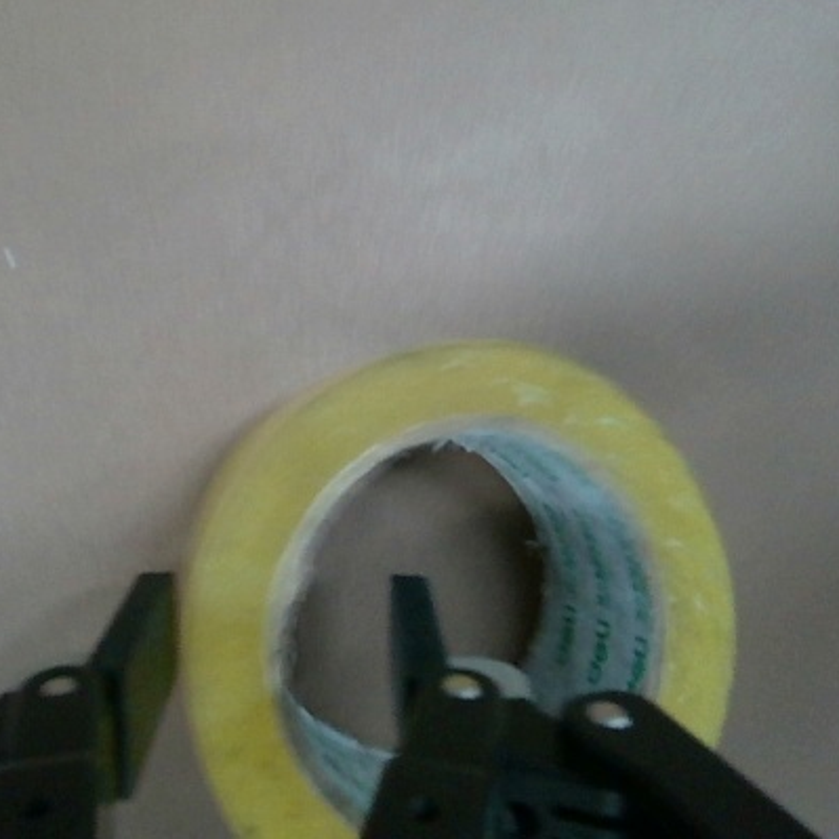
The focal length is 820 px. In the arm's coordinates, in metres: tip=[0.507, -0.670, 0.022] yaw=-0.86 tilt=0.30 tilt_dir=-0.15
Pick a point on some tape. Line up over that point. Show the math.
Tape: pixel (640, 608)
Where the gripper would land: (279, 651)
Gap right in the image ≈ 0.070 m
Gap up in the image ≈ 0.007 m
Image right, in the arm's axes = (cos(yaw), sin(yaw)) = (cos(-0.86), sin(-0.86)) = (0.652, -0.758)
Image up, in the arm's axes = (-sin(yaw), cos(yaw)) = (0.758, 0.652)
Move = gap right × image right + gap up × image up = 0.070 × (0.652, -0.758) + 0.007 × (0.758, 0.652) = (0.051, -0.048) m
New position = tip + move = (0.507, -0.670) + (0.051, -0.048) = (0.558, -0.718) m
Length of the move = √(0.051² + (-0.048)²) = 0.070 m
Lined up before moving (within 0.02 m)? 0.070 ≥ 0.02, so no
